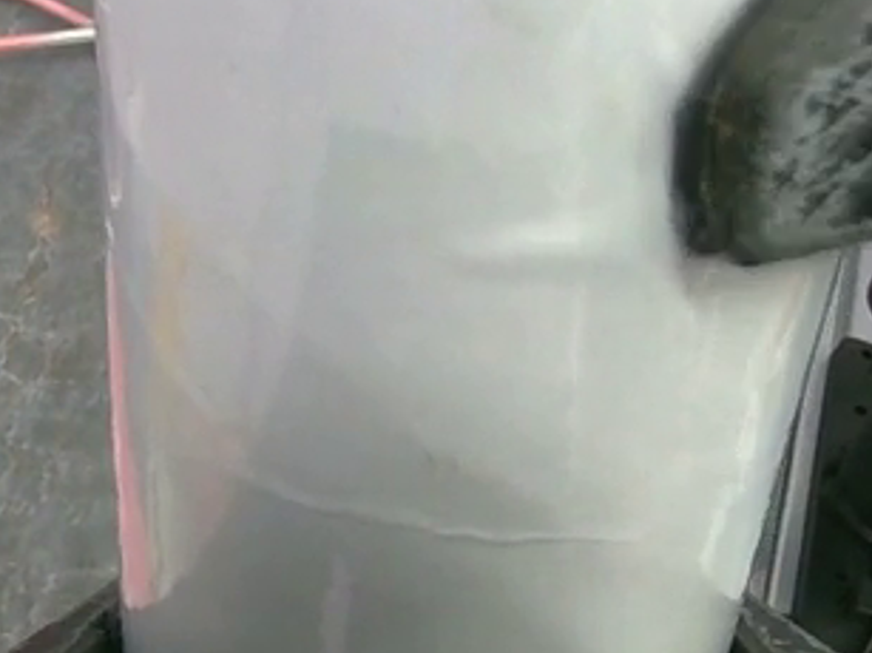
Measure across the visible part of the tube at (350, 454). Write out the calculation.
Real size ≈ 5.8 cm
Endpoints: (117, 454), (779, 454)
Size in pixels = 779 - 117 = 662 px
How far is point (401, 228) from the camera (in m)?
0.076
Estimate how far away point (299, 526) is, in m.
0.089
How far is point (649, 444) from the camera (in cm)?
8.6
